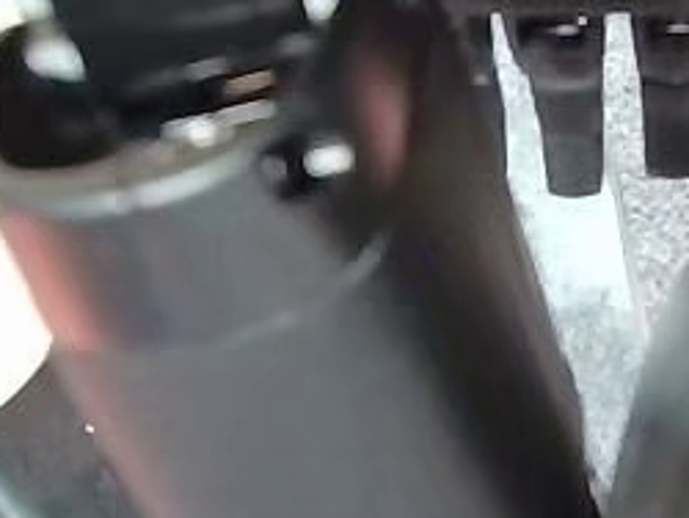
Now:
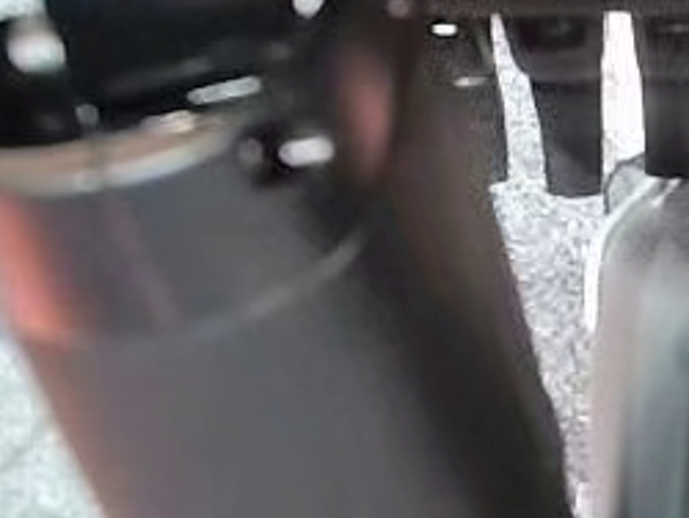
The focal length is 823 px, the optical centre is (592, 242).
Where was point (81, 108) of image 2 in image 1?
on the gripper
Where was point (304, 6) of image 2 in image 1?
on the gripper
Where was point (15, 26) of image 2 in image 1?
on the gripper
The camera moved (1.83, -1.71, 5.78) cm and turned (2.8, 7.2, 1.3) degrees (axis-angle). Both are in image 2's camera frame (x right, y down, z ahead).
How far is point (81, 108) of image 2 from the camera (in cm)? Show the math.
In image 1: it moves with the camera, so can't triangulate
Estimated depth ≈ 5.5 cm
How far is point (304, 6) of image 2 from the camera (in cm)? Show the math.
In image 1: it moves with the camera, so can't triangulate
Estimated depth ≈ 5.5 cm
